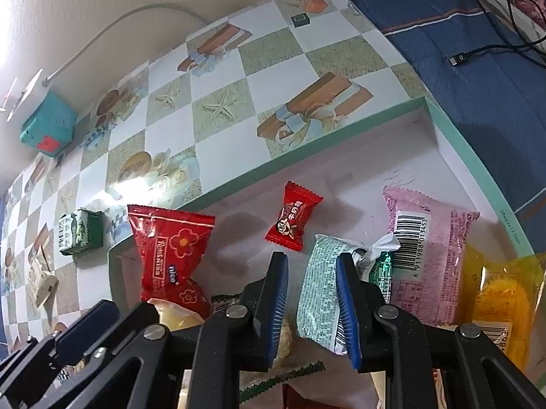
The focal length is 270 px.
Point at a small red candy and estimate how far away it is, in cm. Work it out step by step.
Position in the image: (300, 201)
Edges: (283, 245), (305, 188)
Apparent size = √((305 - 283)² + (245 - 188)²) = 61 px
True size ≈ 4.2 cm
Distance = focal length · true size / apparent size = 270 · 4.2 / 61 = 18.6 cm
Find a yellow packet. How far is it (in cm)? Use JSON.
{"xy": [499, 297], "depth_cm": 11.2}
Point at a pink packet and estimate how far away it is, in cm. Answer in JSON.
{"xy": [430, 229], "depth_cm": 13.9}
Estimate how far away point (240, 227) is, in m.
0.200
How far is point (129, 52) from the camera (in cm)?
30.6
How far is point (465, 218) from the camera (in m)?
0.142
